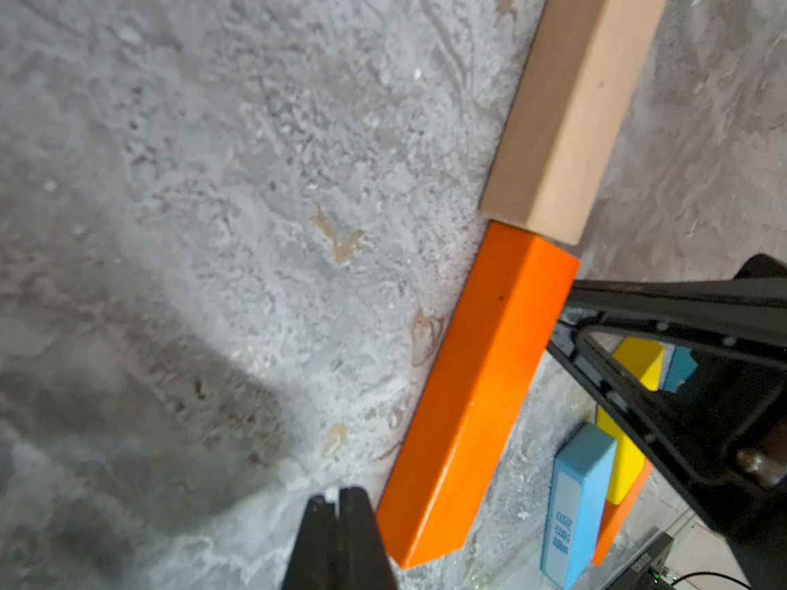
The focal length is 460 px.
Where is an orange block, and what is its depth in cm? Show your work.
Location: (520, 279)
Opposite edges: (407, 567), (538, 235)
Apparent span = sqrt((538 - 407)^2 + (567 - 235)^2) = 357 px
Real span ≈ 8.8 cm
Depth = focal length * real span / apparent span = 460 * 8.8 / 357 = 11.3 cm
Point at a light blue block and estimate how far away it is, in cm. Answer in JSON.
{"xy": [584, 462], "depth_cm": 20.2}
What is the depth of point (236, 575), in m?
0.103
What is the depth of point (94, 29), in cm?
5.8
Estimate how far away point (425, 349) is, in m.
0.122
